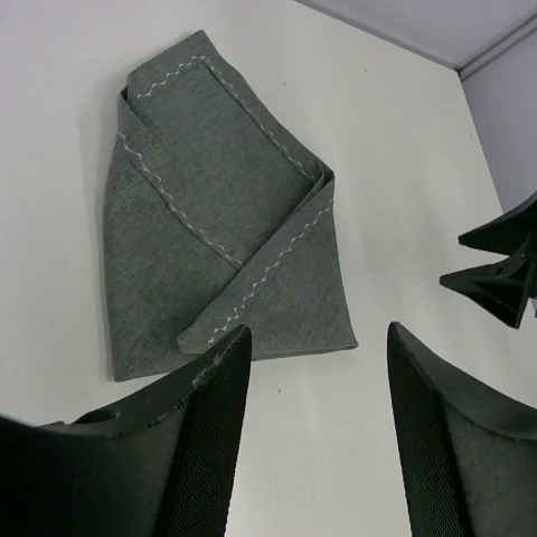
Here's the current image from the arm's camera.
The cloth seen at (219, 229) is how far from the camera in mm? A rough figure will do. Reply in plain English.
Roughly 410 millimeters.
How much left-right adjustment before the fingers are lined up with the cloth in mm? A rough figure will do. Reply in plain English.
It comes to 91 millimeters left.
